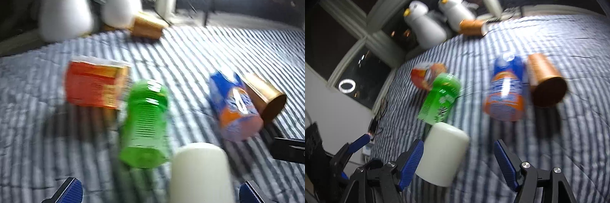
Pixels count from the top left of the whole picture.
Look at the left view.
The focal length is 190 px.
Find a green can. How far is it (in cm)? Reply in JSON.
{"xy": [146, 126], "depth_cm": 23.4}
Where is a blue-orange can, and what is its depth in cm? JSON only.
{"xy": [234, 108], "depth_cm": 26.8}
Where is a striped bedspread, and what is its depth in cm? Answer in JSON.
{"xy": [37, 148], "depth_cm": 26.0}
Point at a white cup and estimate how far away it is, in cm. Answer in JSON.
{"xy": [202, 189], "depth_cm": 18.0}
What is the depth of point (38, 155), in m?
0.252
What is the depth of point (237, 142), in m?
0.299
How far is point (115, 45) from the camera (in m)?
0.449
